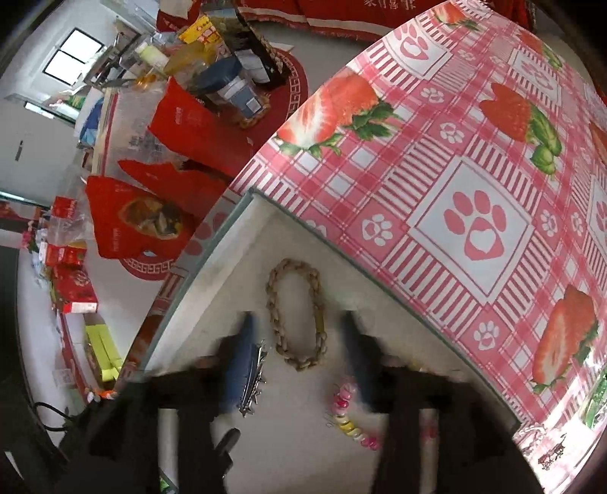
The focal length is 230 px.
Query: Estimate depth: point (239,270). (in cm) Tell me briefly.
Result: The distance between the lens and point (239,270) is 15.5 centimetres.
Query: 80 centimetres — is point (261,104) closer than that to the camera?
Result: Yes
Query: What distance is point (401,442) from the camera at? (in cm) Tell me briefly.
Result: Point (401,442) sits 4.4 centimetres from the camera.
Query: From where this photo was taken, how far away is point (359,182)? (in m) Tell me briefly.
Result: The camera is separated from point (359,182) by 0.141 metres.
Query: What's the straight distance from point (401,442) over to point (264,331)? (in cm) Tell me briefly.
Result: Straight-line distance, point (401,442) to point (264,331): 11.0 centimetres.
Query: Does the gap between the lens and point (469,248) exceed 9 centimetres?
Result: Yes
